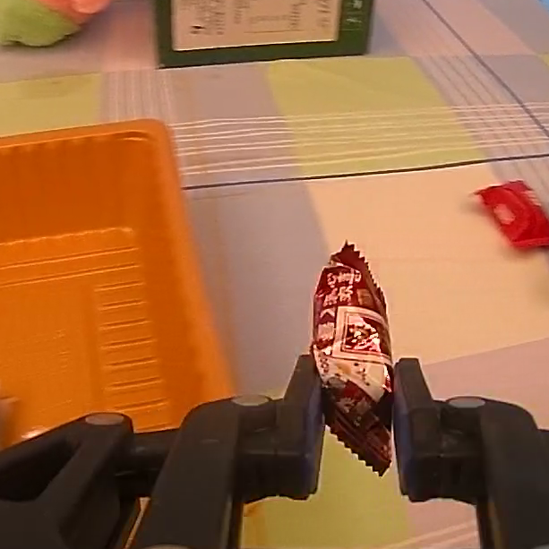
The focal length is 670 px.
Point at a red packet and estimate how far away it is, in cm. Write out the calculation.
Position in the image: (516, 210)
Edge pixels: (499, 185), (542, 248)
Span in pixels = sqrt((542 - 499)**2 + (248 - 185)**2) = 76 px
True span ~ 5.4 cm
Distance from the camera = focal length * true span / span in pixels = 670 * 5.4 / 76 = 47.6 cm
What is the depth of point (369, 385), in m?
0.140
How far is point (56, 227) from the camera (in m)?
0.406
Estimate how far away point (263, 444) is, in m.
0.097
